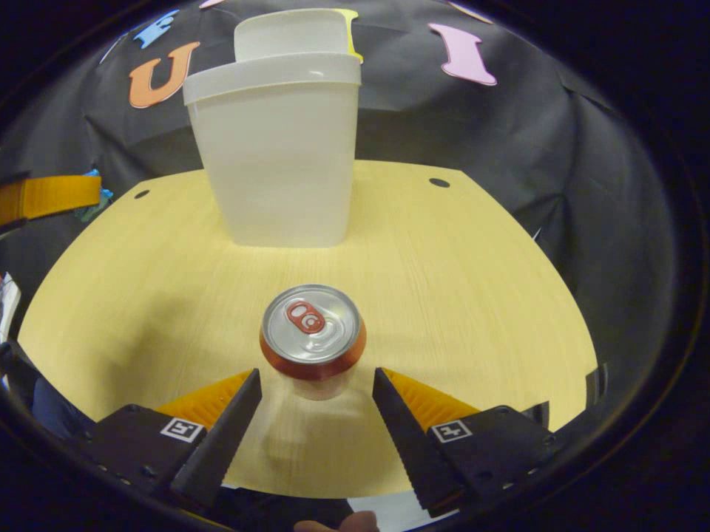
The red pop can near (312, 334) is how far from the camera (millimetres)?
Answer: Around 114 millimetres.
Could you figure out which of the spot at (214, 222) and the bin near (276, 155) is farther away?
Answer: It's the spot at (214, 222).
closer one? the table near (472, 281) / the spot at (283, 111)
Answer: Closer: the spot at (283, 111)
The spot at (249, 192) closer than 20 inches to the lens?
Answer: yes
